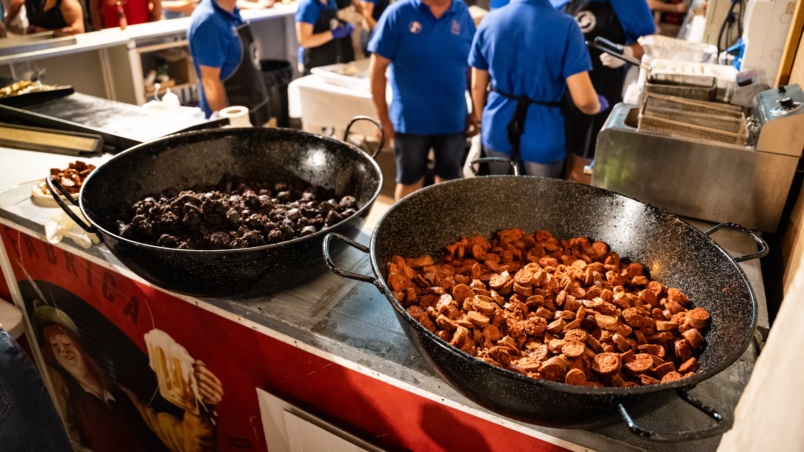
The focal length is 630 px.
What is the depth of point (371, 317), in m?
1.111
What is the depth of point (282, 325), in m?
1.098
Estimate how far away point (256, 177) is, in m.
1.430
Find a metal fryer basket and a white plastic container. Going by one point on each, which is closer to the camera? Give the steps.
Metal fryer basket: pixel (692, 120), depth ≈ 139.6 cm
White plastic container: pixel (346, 74), depth ≈ 302.0 cm
Compare the depths: 139.6 < 302.0
Closer: metal fryer basket
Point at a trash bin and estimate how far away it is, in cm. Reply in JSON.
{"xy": [277, 88], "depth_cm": 376.2}
